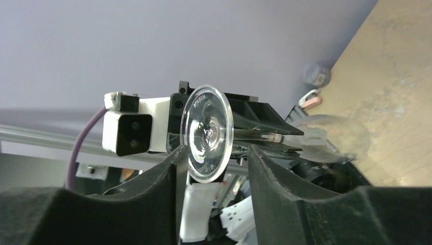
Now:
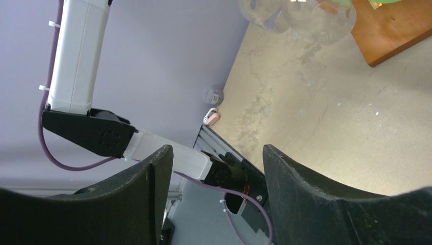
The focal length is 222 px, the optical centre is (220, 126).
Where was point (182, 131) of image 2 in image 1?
hidden
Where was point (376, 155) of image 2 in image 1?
out of view
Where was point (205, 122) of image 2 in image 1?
[301, 104]
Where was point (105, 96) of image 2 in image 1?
[201, 68]
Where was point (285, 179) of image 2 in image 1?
on the gripper
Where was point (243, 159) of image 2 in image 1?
[347, 162]
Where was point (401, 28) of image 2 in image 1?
out of view
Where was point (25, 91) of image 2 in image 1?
[130, 60]
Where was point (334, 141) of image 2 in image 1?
out of view
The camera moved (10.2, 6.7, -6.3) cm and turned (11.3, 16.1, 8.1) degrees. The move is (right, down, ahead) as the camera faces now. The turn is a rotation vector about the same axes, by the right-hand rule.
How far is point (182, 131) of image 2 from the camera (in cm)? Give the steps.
In image 1: hidden, so can't triangulate
Depth by eye ≈ 81.0 cm
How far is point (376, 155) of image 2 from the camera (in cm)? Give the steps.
In image 1: out of view, so can't triangulate
Depth by eye ≈ 37.7 cm
